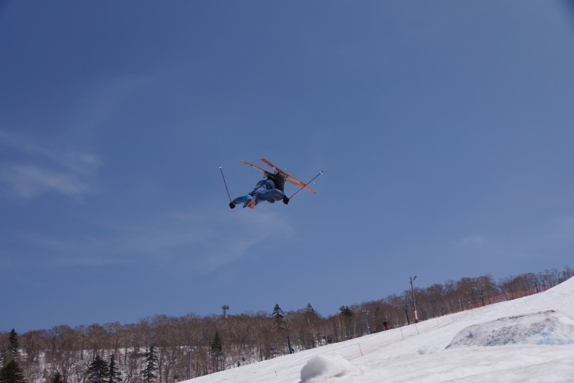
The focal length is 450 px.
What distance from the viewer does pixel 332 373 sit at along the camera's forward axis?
7773 mm

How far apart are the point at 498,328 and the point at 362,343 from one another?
23.2m

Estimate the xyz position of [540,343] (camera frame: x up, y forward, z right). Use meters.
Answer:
(-3.59, 10.67, 5.99)

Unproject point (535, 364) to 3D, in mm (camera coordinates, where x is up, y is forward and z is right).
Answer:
(-2728, 7121, 3912)

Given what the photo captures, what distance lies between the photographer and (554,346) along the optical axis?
9.32 m

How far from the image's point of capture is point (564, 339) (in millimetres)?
10836

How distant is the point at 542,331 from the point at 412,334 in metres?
22.4

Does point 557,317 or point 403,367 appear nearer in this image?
point 403,367

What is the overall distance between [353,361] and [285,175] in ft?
30.5

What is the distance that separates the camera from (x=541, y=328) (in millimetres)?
11398

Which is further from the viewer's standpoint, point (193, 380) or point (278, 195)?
point (193, 380)

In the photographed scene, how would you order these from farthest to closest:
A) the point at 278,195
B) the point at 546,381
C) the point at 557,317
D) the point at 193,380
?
the point at 193,380 → the point at 278,195 → the point at 557,317 → the point at 546,381

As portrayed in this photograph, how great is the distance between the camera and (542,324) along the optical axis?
11609 millimetres

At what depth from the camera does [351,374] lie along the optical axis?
795 centimetres

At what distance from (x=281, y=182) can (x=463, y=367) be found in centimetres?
1507

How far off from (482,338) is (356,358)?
44.8 feet

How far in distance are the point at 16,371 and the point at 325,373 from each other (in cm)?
8211

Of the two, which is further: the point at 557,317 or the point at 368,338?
the point at 368,338

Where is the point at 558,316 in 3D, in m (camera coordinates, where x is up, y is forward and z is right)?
(-3.34, 12.07, 7.26)

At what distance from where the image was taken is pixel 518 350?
8.94m

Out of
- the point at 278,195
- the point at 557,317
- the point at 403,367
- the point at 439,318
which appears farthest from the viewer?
the point at 439,318

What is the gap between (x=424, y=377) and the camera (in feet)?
23.3

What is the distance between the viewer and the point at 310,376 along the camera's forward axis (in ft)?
26.7
